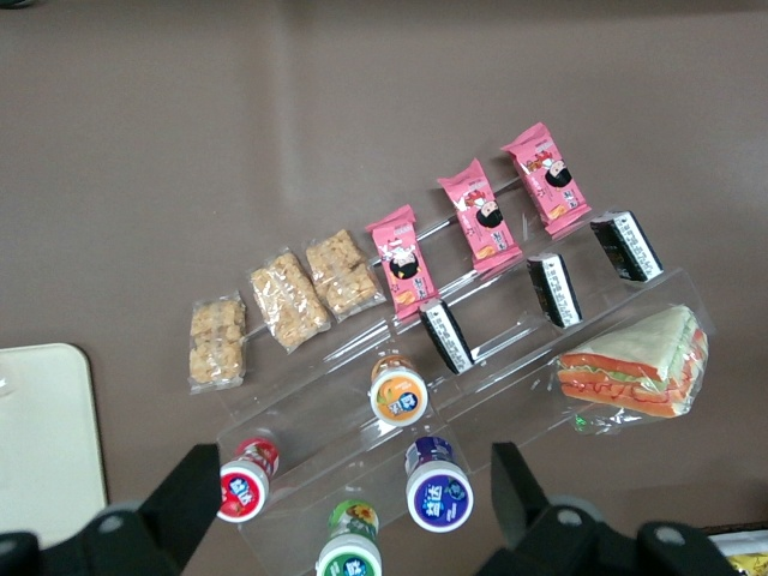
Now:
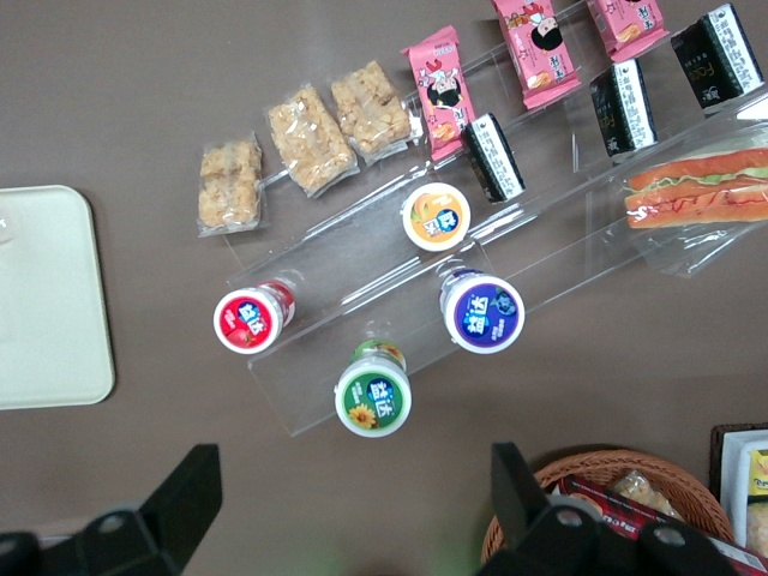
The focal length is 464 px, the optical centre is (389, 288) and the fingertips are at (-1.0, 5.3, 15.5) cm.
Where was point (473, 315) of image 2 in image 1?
[430, 501]
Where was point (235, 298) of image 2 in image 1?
[227, 474]
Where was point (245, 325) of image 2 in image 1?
[235, 498]
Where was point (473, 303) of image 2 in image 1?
[429, 491]
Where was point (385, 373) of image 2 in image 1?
[359, 553]
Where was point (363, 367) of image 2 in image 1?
[339, 548]
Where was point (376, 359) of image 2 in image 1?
[351, 537]
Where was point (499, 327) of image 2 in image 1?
[453, 509]
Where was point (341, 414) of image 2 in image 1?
out of view
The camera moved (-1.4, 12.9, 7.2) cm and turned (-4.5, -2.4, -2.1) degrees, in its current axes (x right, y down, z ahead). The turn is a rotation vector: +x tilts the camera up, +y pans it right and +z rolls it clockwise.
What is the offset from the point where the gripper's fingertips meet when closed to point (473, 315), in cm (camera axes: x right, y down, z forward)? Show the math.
Match in image 1: (430, 501)
Lens distortion: small
Without the rotation = (430, 501) rotated by (4.5, 2.4, 2.1) degrees = (441, 461)
Parallax in y = 461 - 315 = 146 px
Pixels from centre = 461 - 288 = 173 px
Depth = (focal length * move down - pixels from centre * move ahead) / parallax = (464 * 12.9 - 173 * 7.2) / 146 = (5985.6 - 1245.6) / 146 = 4740 / 146 = 32.5 cm
Right of the camera = (x - centre x) * depth / focal length = (473 - 389) * 32.5 / 464 = 5.9 cm
Down from the camera = (y - centre y) * depth / focal length = (315 - 288) * 32.5 / 464 = 1.9 cm
From the fingertips = (right, down, depth) - fingertips = (5.9, 1.9, 32.5) - (-1.0, 5.3, 15.5) = (6.9, -3.4, 17.0) cm
If I closed now, would that point be between the fingertips? no
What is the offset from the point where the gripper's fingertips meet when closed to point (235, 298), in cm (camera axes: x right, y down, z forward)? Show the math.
Match in image 1: (227, 474)
Lens distortion: small
Without the rotation = (227, 474) rotated by (4.5, 2.4, 2.1) degrees = (247, 425)
Parallax in y = 425 - 298 = 127 px
Pixels from centre = 425 - 288 = 137 px
Depth = (focal length * move down - pixels from centre * move ahead) / parallax = (464 * 12.9 - 137 * 7.2) / 127 = (5985.6 - 986.4) / 127 = 4999.2 / 127 = 39.4 cm
Right of the camera = (x - centre x) * depth / focal length = (235 - 389) * 39.4 / 464 = -13.1 cm
Down from the camera = (y - centre y) * depth / focal length = (298 - 288) * 39.4 / 464 = 0.8 cm
From the fingertips = (right, down, depth) - fingertips = (-13.1, 0.8, 39.4) - (-1.0, 5.3, 15.5) = (-12.1, -4.5, 23.9) cm
If I closed now, would that point be between the fingertips? no
